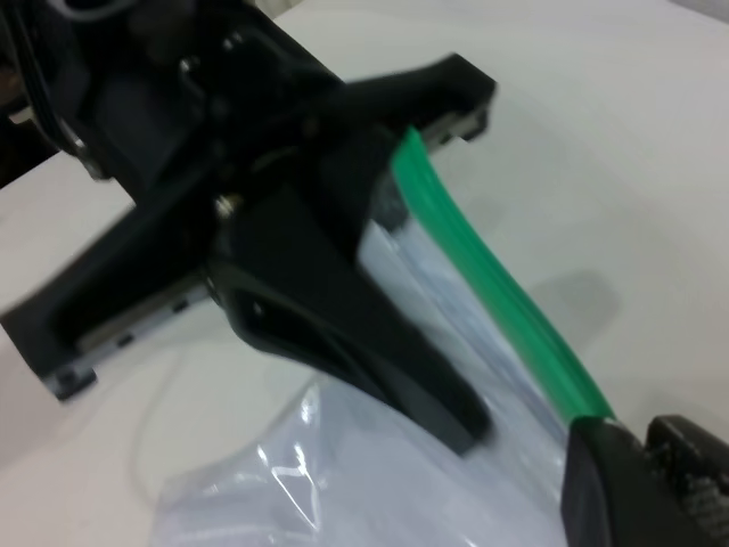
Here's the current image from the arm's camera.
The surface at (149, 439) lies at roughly 0.331 m from the camera.
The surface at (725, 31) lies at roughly 0.357 m from the camera.
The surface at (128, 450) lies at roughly 0.332 m from the camera.
